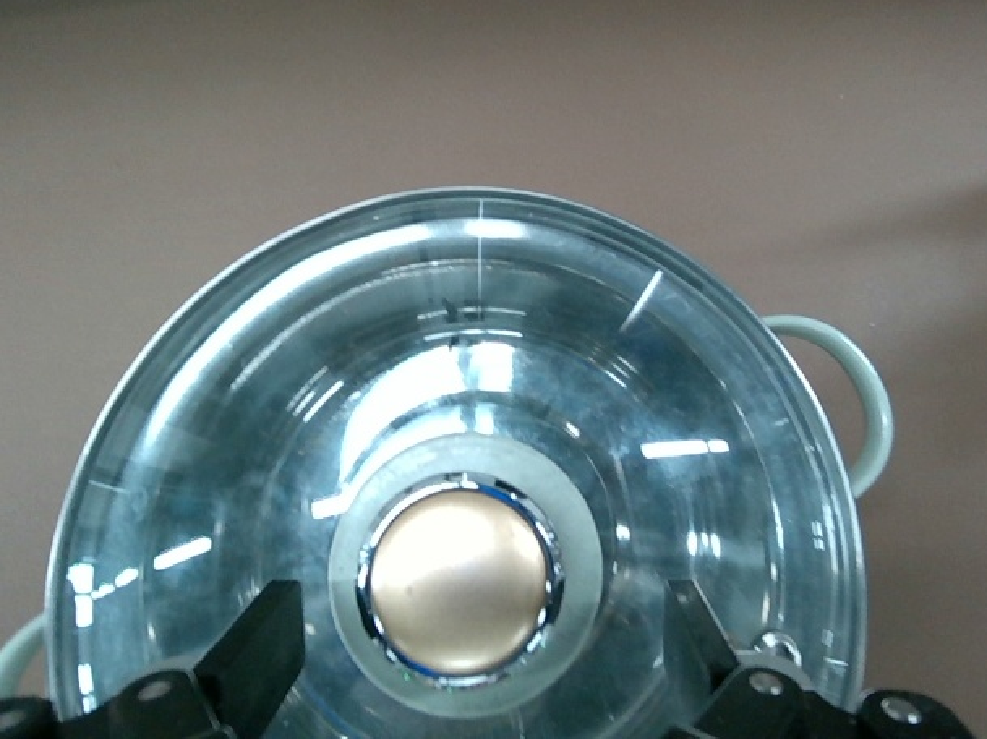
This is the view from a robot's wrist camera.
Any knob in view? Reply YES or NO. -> YES
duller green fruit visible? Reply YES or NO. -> NO
